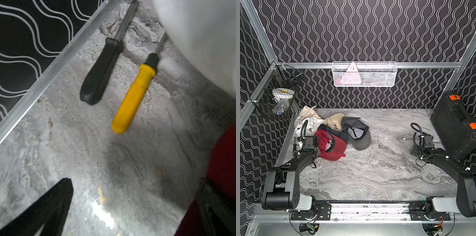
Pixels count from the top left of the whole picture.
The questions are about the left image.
**Question:** Looking down the gripper's axis, how far ahead of the tips is the yellow-handled screwdriver at (x=133, y=98) in cm?
**Answer:** 6.8 cm

**Question:** Lining up with the yellow-handled screwdriver at (x=133, y=98) — what's the left/right and up/down move for the gripper in cm?
**Answer:** Left: 0.1 cm, up: 3.7 cm

